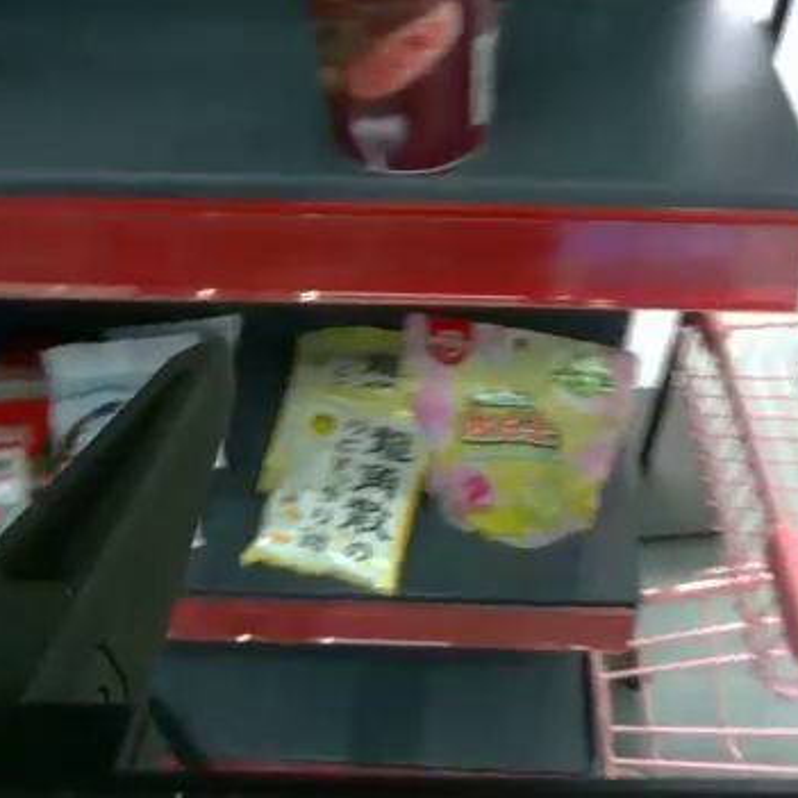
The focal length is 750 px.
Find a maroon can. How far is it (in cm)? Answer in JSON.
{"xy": [403, 28], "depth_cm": 24.1}
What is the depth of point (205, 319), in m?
0.768
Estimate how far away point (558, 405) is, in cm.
54.2
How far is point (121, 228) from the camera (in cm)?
29.3
